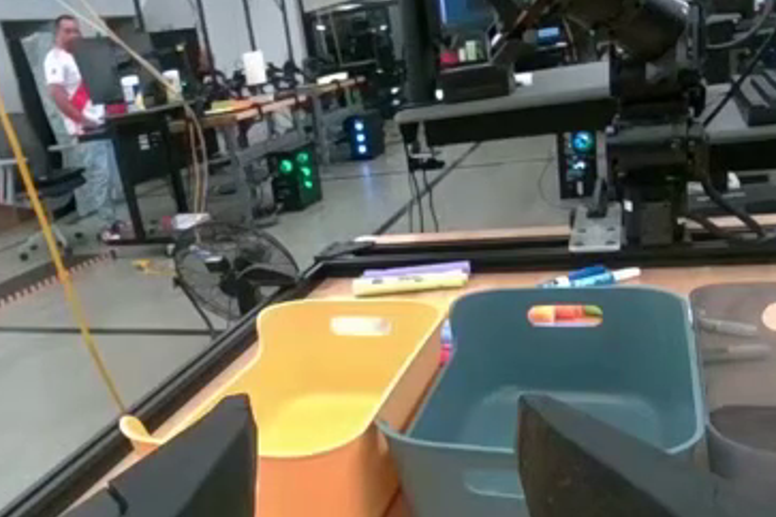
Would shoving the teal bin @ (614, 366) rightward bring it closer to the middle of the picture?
No
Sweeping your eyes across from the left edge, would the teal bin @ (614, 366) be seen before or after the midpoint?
After
